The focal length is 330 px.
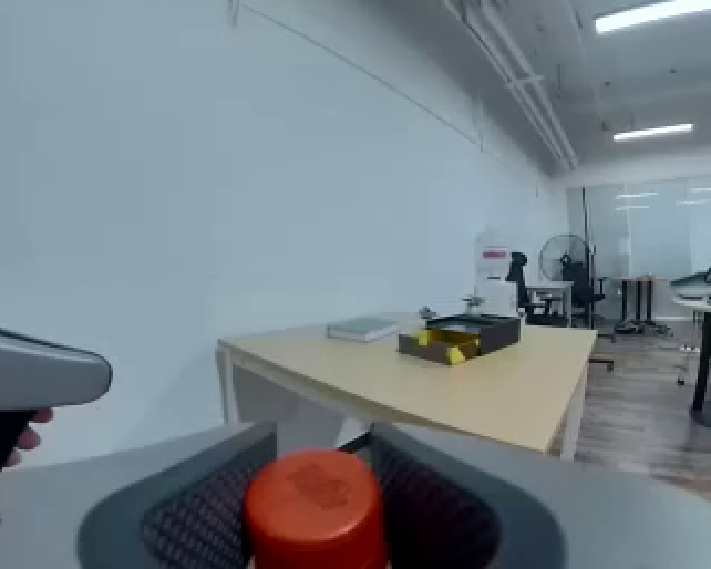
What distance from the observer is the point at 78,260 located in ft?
2.711

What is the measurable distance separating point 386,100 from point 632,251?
5083 millimetres

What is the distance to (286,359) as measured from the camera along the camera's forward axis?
939 millimetres

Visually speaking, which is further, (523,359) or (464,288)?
(464,288)

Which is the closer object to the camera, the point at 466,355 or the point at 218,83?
the point at 466,355

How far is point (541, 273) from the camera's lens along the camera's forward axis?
5.278 meters

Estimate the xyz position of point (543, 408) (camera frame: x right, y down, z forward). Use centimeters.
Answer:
(36.3, 24.2, 59.5)

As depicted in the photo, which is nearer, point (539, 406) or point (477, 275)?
point (539, 406)

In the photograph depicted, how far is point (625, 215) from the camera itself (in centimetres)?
461.1

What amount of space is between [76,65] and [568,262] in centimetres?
633.2

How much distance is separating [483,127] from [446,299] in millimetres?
2069

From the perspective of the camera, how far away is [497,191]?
3479 millimetres

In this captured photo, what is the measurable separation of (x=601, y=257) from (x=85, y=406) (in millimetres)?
6500

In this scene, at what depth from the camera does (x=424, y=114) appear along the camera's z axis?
91.48 inches

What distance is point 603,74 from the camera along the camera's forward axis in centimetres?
394.0

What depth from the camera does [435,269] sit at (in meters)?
2.388

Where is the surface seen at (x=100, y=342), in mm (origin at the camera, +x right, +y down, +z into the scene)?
(-797, 199, 884)
